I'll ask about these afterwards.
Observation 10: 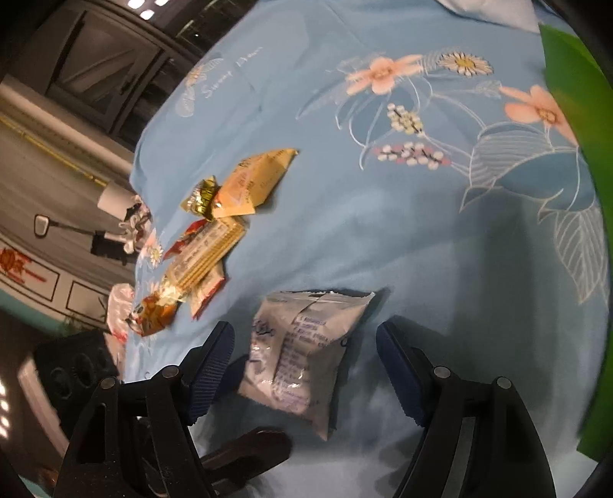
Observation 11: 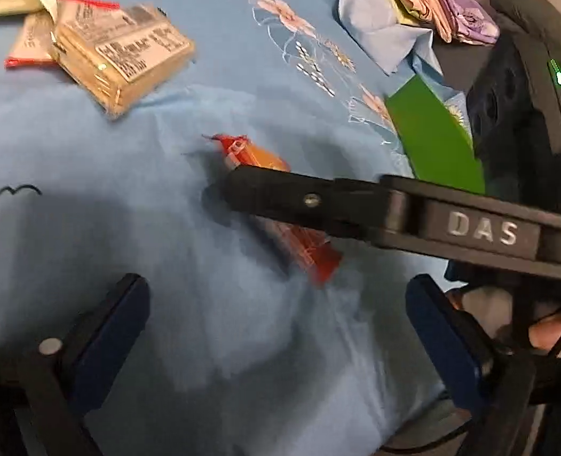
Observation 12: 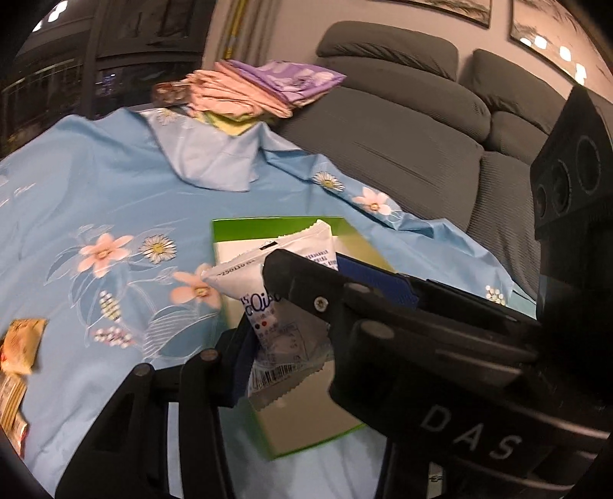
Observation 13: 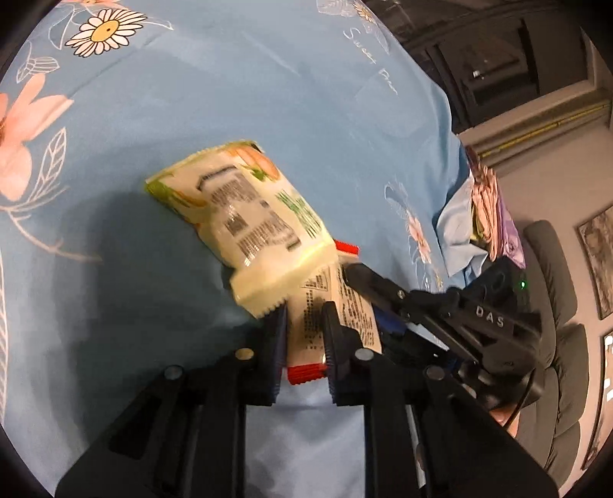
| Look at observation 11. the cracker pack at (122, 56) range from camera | 13.5 cm |
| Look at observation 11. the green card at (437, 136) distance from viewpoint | 34.1 cm |
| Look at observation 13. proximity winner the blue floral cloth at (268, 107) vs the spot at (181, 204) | The spot at (181, 204) |
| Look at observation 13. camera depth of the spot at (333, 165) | 23.7 cm |
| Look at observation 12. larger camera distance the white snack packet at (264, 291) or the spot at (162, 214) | The spot at (162, 214) |
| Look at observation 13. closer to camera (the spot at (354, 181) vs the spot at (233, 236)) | The spot at (233, 236) |
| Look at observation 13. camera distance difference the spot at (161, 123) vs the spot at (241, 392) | 3.9 cm |
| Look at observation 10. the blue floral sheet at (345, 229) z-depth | 16.1 cm |
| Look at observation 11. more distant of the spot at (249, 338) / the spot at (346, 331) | The spot at (346, 331) |
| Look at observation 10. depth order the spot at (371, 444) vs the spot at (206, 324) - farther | The spot at (206, 324) |
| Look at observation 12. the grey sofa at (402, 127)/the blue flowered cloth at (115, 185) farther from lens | The grey sofa |
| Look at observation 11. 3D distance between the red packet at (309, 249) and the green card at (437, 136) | 28.0 cm |
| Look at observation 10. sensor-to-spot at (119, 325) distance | 67.5 cm |
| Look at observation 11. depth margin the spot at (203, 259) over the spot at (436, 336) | 5.4 cm |
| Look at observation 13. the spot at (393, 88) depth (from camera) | 37.7 cm |
